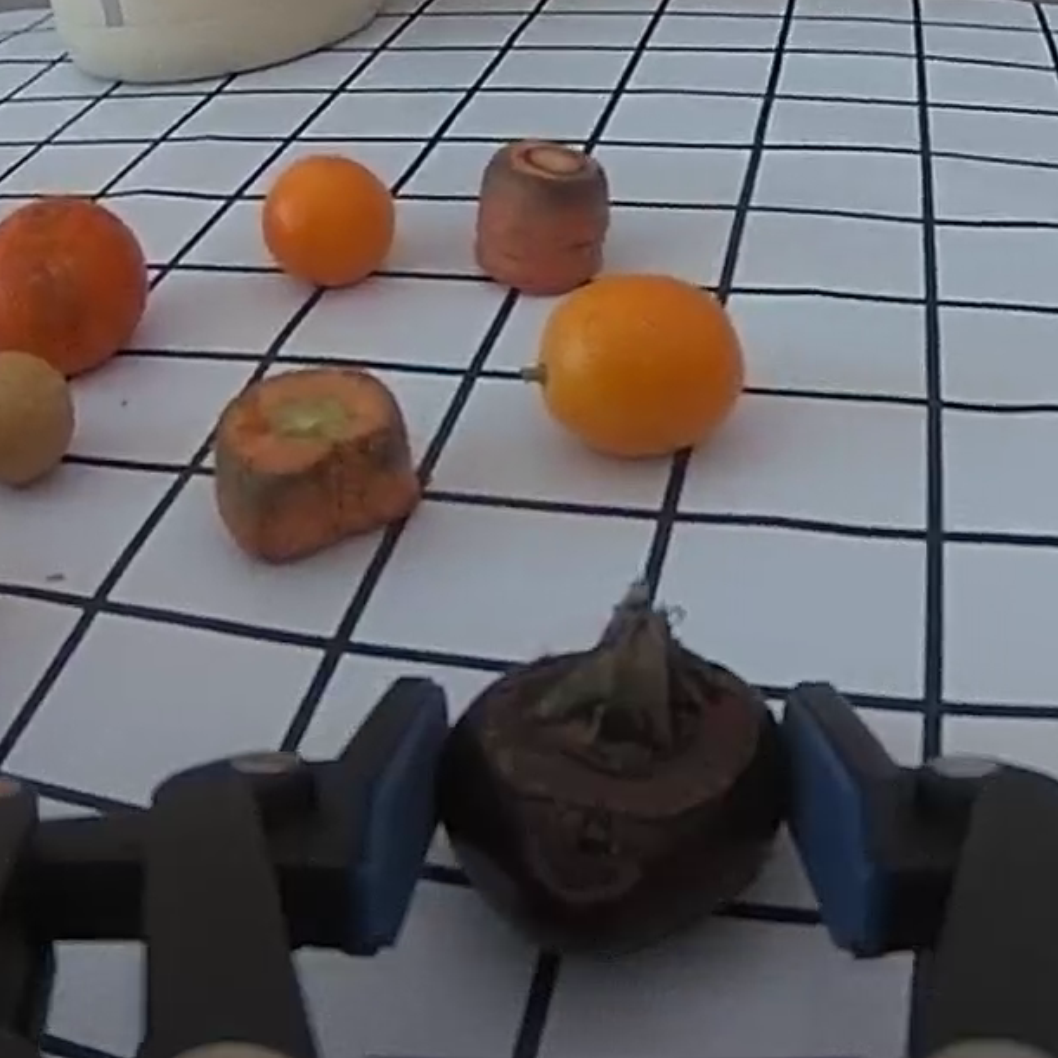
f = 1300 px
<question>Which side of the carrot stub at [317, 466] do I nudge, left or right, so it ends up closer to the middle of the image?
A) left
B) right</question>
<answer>A</answer>
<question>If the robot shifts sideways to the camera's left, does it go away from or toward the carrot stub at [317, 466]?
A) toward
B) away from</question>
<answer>A</answer>
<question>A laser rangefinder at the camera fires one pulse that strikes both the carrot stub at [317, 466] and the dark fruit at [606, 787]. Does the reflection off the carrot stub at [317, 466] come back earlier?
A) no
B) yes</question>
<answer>A</answer>
